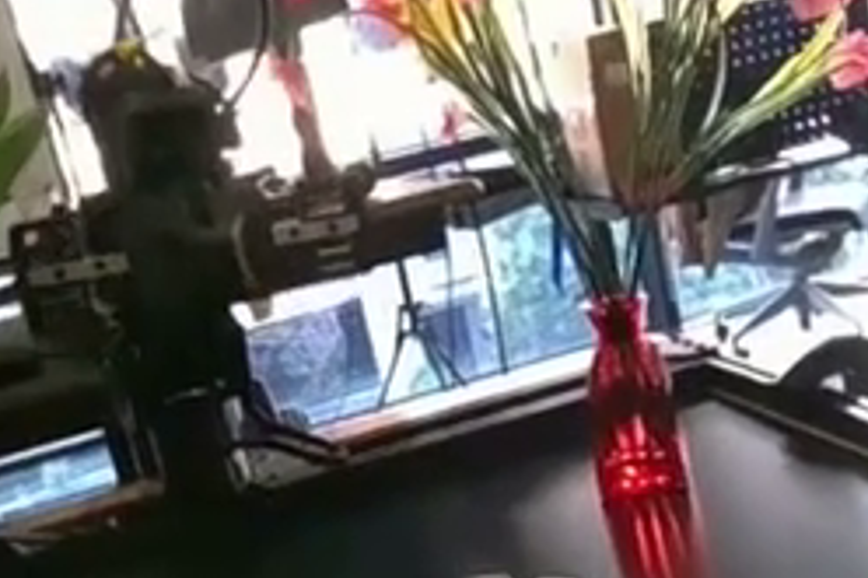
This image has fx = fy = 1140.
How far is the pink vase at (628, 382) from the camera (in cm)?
65.5
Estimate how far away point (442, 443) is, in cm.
79.5
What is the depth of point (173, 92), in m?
0.600
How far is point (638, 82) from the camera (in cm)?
58.1
